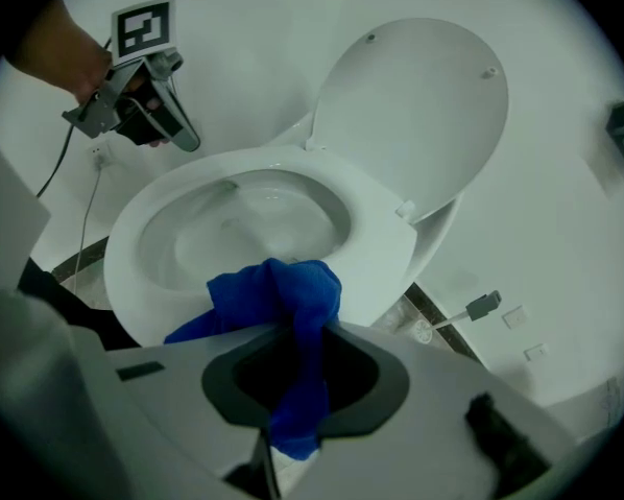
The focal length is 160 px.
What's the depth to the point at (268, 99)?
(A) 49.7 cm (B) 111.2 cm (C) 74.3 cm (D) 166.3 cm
(A)
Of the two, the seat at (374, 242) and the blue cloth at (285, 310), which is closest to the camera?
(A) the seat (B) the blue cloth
(B)
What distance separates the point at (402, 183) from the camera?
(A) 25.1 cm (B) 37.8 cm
(A)
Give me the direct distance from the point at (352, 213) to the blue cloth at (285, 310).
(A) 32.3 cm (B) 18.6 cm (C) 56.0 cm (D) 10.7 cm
(B)
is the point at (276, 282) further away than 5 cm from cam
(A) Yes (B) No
(A)
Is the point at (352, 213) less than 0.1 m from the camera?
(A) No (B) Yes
(A)
